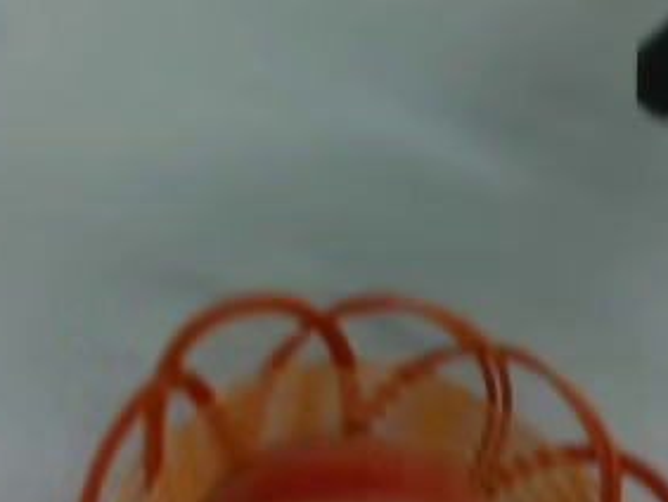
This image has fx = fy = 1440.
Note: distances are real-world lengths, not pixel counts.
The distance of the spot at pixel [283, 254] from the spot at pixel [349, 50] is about 6.5 centimetres.
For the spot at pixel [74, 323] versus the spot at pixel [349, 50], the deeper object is the spot at pixel [349, 50].
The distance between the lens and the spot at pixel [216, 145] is 33.8 centimetres.
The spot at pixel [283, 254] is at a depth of 32.4 centimetres.
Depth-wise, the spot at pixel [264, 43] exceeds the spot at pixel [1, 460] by 7.5 centimetres.
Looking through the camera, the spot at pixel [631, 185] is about 35.4 centimetres away.
